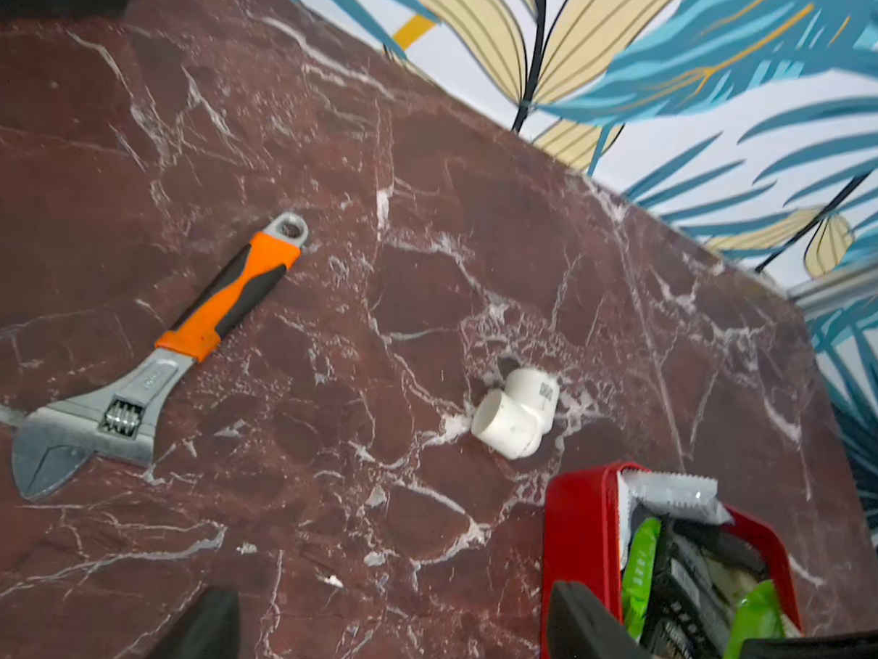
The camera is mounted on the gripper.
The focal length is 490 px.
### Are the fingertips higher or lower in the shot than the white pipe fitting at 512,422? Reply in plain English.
In the shot, the fingertips appear lower than the white pipe fitting at 512,422.

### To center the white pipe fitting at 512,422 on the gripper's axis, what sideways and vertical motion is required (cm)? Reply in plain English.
Aligning the claw with the white pipe fitting at 512,422 in gripper coordinates takes 7.9 cm right and 10.8 cm down.

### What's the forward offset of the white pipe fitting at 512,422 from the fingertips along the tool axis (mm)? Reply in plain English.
The forward distance from the fingertips along the tool axis to the white pipe fitting at 512,422 is 196 mm.

